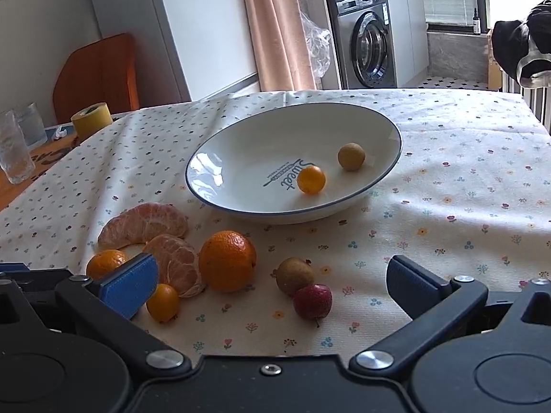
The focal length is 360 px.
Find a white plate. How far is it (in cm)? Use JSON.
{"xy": [212, 161], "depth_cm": 37.4}
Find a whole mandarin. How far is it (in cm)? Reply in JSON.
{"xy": [228, 260], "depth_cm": 23.1}
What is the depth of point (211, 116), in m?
0.580
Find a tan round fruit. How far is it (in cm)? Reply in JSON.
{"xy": [351, 156], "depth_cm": 33.2}
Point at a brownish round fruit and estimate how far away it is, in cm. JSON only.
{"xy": [295, 275], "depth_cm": 22.5}
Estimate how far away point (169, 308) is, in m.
0.229
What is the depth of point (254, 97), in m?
0.591
